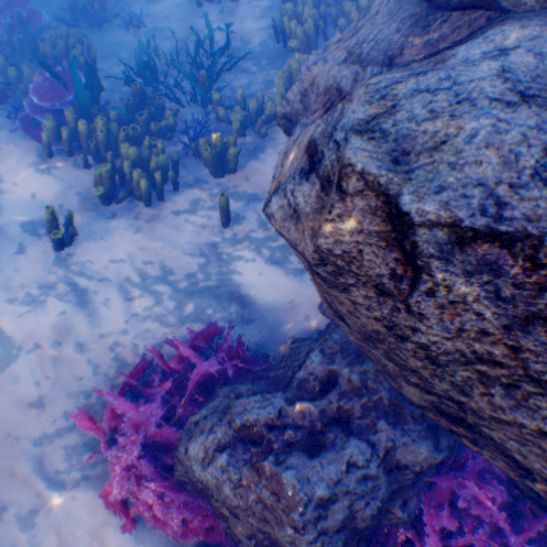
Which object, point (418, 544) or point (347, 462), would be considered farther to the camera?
point (418, 544)

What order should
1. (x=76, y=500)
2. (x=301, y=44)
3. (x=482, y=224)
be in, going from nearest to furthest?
1. (x=482, y=224)
2. (x=76, y=500)
3. (x=301, y=44)

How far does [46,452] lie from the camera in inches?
190

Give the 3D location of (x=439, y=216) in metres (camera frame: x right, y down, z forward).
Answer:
(0.86, -0.29, 2.60)

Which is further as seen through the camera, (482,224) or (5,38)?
(5,38)

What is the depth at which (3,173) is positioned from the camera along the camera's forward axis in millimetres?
7056

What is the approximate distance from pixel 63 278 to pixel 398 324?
456 centimetres

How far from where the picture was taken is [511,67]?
306cm

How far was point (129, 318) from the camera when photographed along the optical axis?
18.9ft

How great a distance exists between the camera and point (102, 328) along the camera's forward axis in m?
5.63

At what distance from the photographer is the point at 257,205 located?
7020 mm

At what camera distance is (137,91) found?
7974 mm

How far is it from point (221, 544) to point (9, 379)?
9.45 feet

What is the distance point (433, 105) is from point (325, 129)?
836 mm

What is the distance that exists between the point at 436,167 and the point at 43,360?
463 cm

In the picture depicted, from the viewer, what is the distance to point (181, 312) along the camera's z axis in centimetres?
584

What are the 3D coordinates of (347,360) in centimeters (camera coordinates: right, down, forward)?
(61, 75, 417)

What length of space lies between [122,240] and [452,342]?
4879mm

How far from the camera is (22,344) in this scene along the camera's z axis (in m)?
5.40

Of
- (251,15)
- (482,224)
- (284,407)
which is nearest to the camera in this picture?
(482,224)

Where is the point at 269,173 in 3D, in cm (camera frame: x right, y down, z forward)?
(-8, -150, 743)

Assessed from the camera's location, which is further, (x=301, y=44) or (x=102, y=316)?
(x=301, y=44)

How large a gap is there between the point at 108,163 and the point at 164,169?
854 mm
